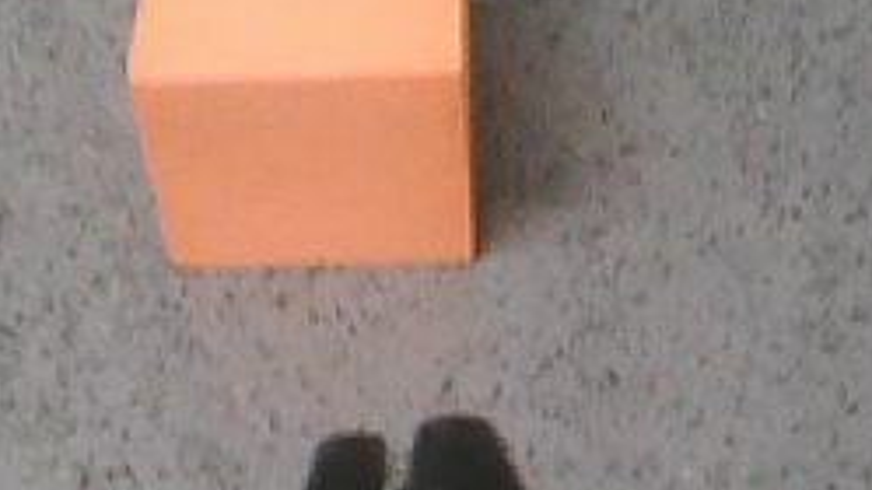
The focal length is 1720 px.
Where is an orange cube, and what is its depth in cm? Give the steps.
Pixel: (299, 26)
Opposite edges: (130, 66), (466, 57)
Span in pixels = sqrt((466 - 130)^2 + (66 - 57)^2) = 336 px
Actual span ≈ 6.0 cm
Depth = focal length * actual span / span in pixels = 1720 * 6.0 / 336 = 30.7 cm
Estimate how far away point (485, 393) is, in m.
0.33
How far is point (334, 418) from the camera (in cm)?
32.6
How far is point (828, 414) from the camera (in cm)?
32.2
